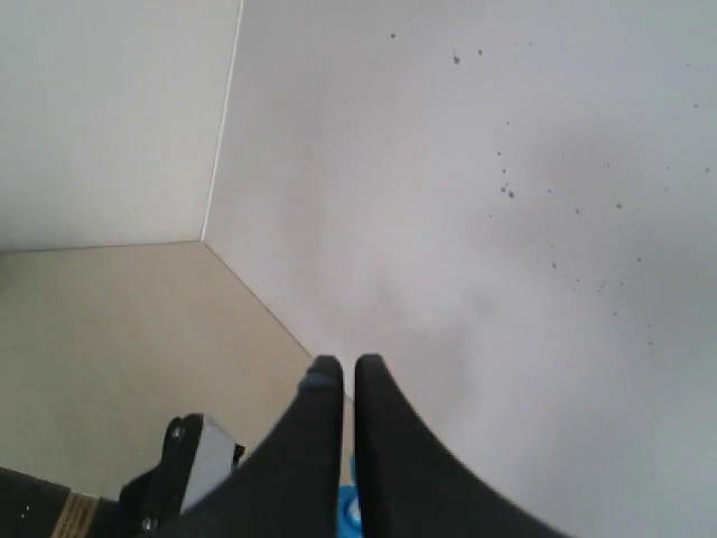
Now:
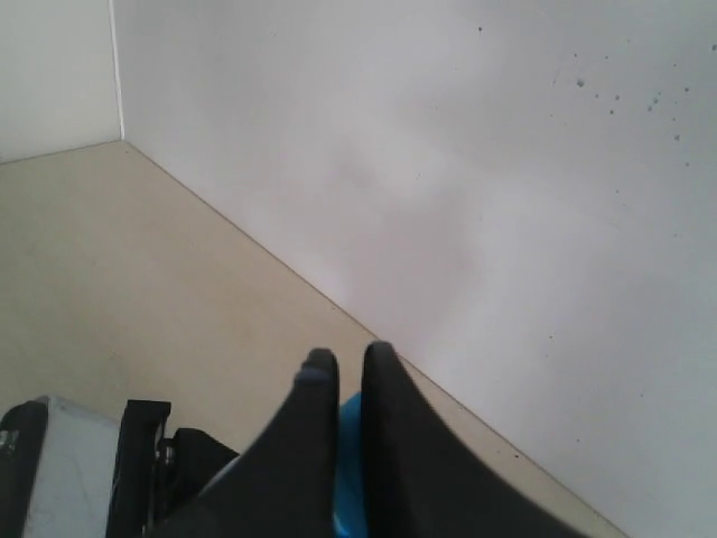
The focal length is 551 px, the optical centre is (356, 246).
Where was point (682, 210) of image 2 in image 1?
[589, 390]
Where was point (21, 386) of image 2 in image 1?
[107, 450]
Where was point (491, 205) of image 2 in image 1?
[469, 369]
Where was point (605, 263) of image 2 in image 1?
[543, 423]
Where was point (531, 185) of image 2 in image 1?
[497, 358]
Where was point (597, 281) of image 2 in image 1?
[538, 436]
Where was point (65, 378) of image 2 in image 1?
[138, 450]
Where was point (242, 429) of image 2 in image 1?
hidden
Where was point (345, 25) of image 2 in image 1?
[383, 230]
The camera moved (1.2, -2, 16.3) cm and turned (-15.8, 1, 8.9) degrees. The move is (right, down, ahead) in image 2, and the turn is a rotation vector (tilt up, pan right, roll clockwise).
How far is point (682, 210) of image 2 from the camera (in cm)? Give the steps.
In image 1: (589, 390)
Lens distortion: small
Corrected for the turn = (589, 390) rotated by (15.8, -1, -8.9) degrees = (580, 200)
Shift in x = 580 − 682 = -102 px
Pixels from centre = 580 − 356 = 224 px
Depth = (focal length × move right − pixels from centre × move ahead) ÷ shift = (551 × 1.2 − 224 × 16.3) ÷ (-102) = (661.2 − 3651.2) ÷ (-102) = -2990 ÷ (-102) = 29.3 cm
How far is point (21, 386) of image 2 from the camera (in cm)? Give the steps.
In image 1: (107, 450)
Lens distortion: small
Corrected for the turn = (107, 450) rotated by (15.8, -1, -8.9) degrees = (134, 325)
Shift in x = 134 − 21 = 113 px
Pixels from centre = 134 − 356 = -222 px
Depth = (focal length × move right − pixels from centre × move ahead) ÷ shift = (551 × 1.2 − (-222) × 16.3) ÷ 113 = (661.2 − (-3618.6)) ÷ 113 = 4279.8 ÷ 113 = 37.9 cm
